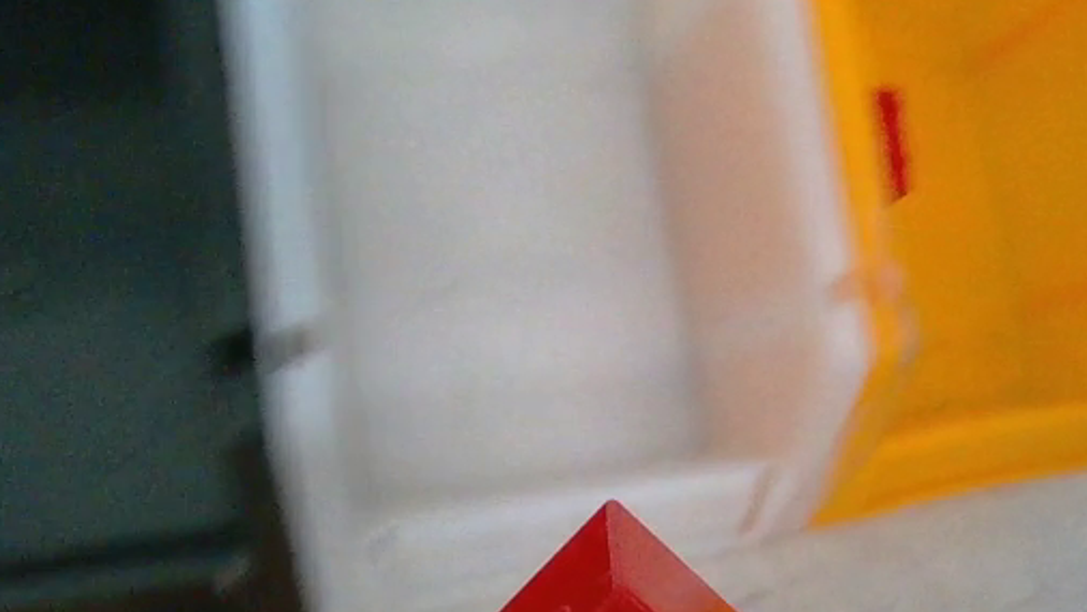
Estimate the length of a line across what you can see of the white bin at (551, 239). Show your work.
Physical size ≈ 12.0 cm
Opposite edges: (251, 244), (838, 179)
Size in pixels = √((838 − 251)² + (244 − 179)²) = 591 px
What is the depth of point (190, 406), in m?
0.210
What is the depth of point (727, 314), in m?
0.228
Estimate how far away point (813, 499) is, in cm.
21.4
